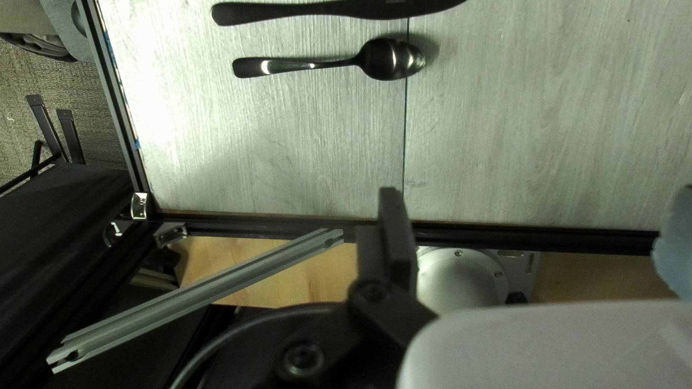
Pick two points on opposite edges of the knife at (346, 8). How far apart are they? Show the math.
Real span ≈ 23.7 cm
Endpoints: (212, 16), (462, 2)
Span in pixels = √((462 - 212)² + (16 - 2)²) = 250 px
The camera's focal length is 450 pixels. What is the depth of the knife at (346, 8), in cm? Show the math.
Depth = focal length × real span / span in pixels = 450 × 23.7 / 250 = 42.7 cm
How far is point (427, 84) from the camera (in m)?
0.449
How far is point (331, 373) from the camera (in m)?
0.097
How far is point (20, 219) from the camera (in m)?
1.315
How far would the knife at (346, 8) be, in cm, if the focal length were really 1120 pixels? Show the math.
Depth = focal length × real span / span in pixels = 1120 × 23.7 / 250 = 106.2 cm
